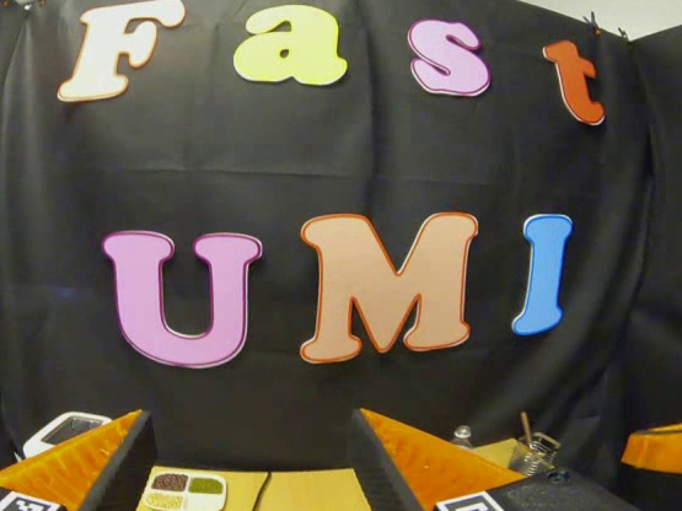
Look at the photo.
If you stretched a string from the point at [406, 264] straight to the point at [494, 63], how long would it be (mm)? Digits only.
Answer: 539
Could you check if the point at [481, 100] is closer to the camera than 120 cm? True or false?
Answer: true
